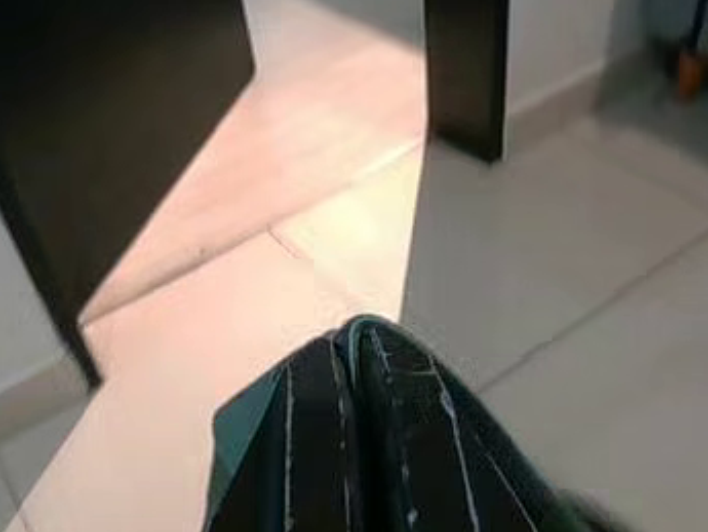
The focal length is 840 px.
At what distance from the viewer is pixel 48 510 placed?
3.169 ft

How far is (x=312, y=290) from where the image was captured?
1.16 m

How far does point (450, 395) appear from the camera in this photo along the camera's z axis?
0.295 ft

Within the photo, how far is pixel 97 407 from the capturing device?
1.06 metres

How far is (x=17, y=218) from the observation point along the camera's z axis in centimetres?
90.6

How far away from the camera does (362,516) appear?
0.07 m

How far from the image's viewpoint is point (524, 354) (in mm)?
1052

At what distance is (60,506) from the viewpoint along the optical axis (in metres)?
0.97

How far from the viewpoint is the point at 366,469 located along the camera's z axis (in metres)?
0.08
